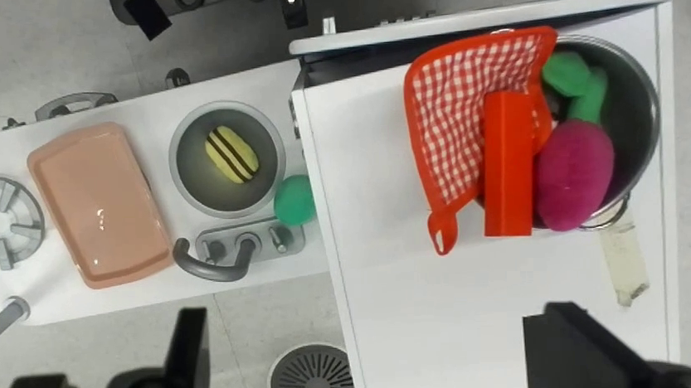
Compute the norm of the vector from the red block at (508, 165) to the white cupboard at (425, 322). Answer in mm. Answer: 159 mm
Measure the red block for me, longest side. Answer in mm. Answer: 91 mm
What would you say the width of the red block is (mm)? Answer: 31 mm
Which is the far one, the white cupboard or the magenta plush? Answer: the white cupboard
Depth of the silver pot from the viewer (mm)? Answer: 377 mm
